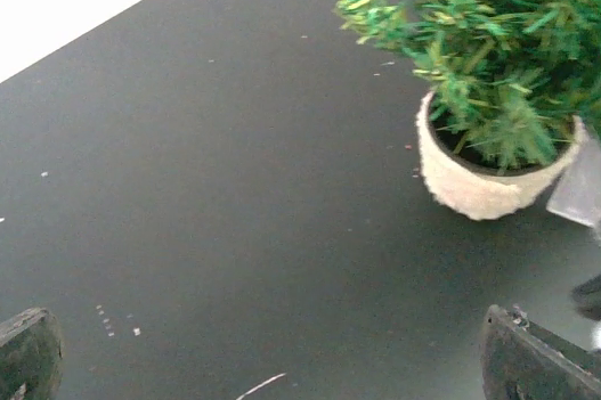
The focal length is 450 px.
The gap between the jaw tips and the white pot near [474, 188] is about 251mm.
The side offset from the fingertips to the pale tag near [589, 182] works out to 218mm right.
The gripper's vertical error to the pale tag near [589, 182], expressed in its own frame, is 63mm down.
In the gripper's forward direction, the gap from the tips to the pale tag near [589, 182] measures 208mm.
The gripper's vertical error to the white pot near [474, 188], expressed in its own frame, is 65mm down.
